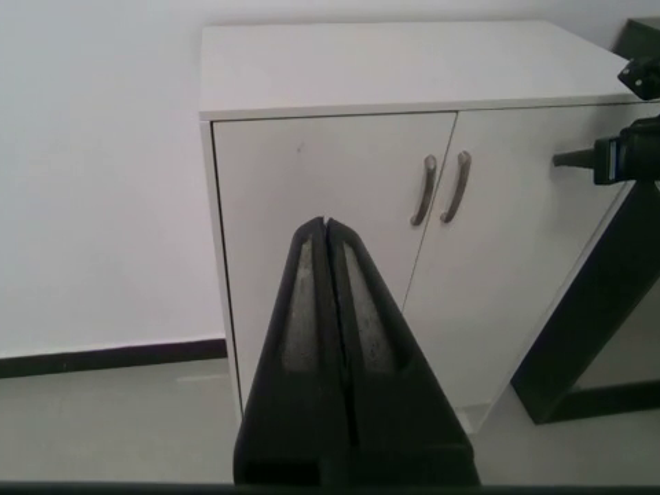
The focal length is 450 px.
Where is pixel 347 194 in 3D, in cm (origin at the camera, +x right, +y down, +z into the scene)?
(1.8, -6.0, 51.5)

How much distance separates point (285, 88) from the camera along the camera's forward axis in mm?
458

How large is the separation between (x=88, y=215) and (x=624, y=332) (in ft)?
3.283

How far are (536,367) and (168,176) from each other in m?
0.890

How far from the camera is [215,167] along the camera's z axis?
44.4 centimetres

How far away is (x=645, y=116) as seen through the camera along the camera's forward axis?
54.0 centimetres

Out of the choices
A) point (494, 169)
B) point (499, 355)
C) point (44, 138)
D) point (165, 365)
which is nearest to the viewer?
point (494, 169)

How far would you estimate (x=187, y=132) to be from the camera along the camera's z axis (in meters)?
0.729

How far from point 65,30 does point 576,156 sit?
667mm

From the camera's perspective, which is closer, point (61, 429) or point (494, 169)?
point (494, 169)

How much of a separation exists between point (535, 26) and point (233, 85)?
1.662ft

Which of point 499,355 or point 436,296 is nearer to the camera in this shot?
point 436,296

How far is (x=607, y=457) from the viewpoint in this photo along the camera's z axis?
42.98 inches

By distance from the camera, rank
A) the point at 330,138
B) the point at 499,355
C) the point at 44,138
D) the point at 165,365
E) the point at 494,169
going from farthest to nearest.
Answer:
the point at 165,365 → the point at 499,355 → the point at 44,138 → the point at 494,169 → the point at 330,138

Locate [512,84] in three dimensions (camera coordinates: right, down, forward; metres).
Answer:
(0.196, -0.177, 0.511)

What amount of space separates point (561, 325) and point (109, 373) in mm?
1028

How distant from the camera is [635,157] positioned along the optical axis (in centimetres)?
45.2

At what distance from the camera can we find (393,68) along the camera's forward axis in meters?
0.529

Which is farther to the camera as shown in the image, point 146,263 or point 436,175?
point 146,263

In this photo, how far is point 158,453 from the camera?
0.957 m

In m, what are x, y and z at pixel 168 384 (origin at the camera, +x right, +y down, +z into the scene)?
(-0.392, 0.332, 1.063)

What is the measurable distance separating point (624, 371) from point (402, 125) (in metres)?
0.854

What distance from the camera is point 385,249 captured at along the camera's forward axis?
59.1cm
